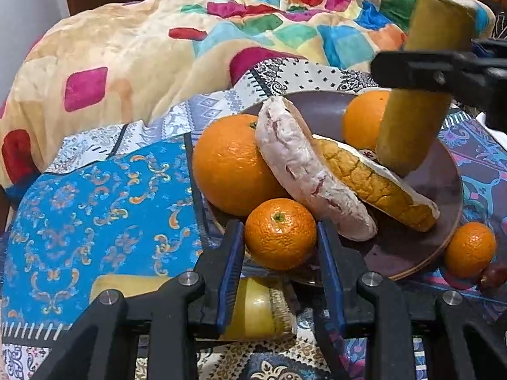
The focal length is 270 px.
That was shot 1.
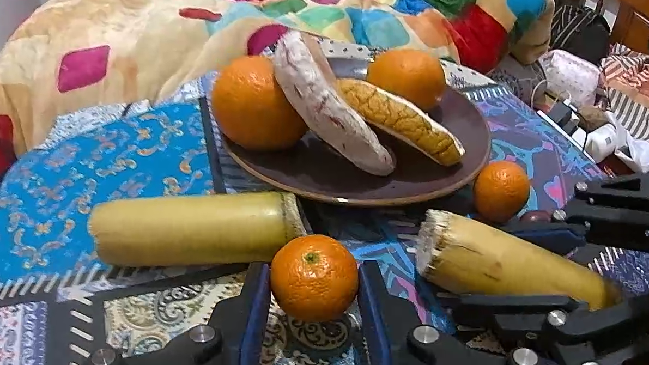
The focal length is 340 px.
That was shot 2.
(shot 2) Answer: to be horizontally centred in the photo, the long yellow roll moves right.
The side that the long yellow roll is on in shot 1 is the right.
